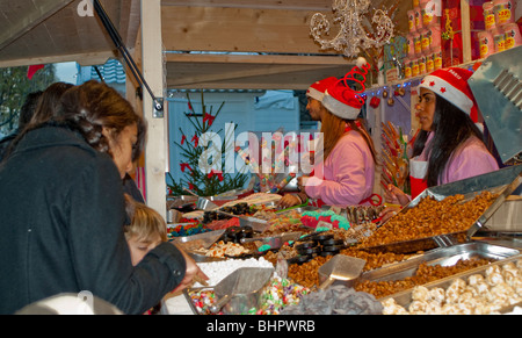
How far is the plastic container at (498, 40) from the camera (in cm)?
344.2
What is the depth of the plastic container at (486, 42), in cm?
354.3
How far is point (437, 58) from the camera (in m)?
4.309
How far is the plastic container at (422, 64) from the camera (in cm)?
459.8
